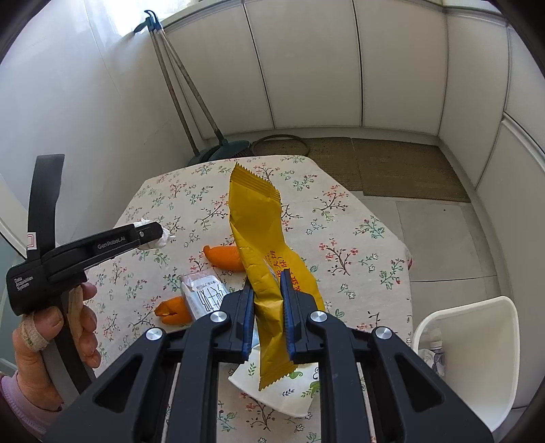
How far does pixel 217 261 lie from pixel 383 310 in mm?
228

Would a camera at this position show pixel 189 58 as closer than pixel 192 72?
Yes

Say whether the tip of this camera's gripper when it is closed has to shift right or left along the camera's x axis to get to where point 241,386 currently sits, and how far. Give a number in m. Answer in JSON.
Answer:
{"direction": "left", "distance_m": 0.027}

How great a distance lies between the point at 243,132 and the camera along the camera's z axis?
95.4 centimetres

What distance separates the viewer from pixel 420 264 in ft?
1.543

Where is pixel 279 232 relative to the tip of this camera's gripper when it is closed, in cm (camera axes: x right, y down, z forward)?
(0.6, -3.2, 0.5)

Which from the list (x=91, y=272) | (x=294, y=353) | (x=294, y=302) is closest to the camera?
(x=294, y=353)

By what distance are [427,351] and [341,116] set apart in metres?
0.886

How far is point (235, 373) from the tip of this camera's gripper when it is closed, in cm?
12.1

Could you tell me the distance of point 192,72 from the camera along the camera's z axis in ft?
2.310

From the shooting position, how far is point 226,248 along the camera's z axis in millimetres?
291

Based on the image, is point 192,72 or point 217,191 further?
point 192,72

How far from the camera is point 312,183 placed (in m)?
0.369

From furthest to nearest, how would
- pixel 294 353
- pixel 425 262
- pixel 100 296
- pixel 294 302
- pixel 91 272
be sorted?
pixel 425 262 → pixel 91 272 → pixel 100 296 → pixel 294 302 → pixel 294 353

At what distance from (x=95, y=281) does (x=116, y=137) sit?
1.588 feet

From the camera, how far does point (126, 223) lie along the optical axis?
1.378 feet

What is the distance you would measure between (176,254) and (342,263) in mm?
260

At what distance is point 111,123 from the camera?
0.490m

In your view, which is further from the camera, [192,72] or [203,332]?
[192,72]

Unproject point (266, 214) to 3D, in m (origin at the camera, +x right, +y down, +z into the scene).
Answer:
(-0.001, -0.007, 0.129)

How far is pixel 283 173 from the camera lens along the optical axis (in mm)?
387

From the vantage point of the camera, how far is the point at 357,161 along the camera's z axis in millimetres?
778

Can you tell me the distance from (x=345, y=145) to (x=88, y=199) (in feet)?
3.357

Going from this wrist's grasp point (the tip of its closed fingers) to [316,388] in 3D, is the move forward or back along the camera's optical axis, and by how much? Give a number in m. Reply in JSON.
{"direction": "forward", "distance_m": 0.025}

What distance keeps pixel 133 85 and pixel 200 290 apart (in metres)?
0.782

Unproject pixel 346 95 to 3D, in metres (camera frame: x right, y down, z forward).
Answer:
(0.322, -0.531, 0.699)

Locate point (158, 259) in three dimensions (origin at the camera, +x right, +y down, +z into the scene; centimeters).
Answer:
(-19.2, 6.0, 32.8)
